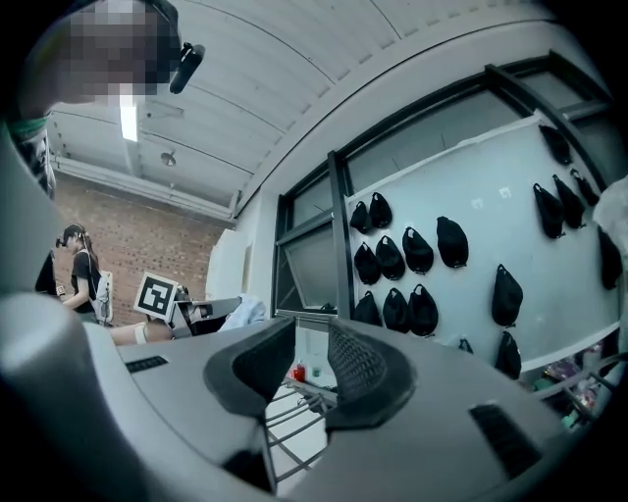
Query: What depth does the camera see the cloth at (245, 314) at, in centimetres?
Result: 24.7 centimetres
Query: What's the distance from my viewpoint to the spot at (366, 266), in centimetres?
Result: 89.3 centimetres
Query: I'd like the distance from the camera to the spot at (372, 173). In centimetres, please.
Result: 117.7 centimetres
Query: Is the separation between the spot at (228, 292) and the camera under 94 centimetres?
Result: No
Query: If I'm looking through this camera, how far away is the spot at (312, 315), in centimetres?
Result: 109.4 centimetres
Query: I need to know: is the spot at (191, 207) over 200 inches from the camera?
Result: No
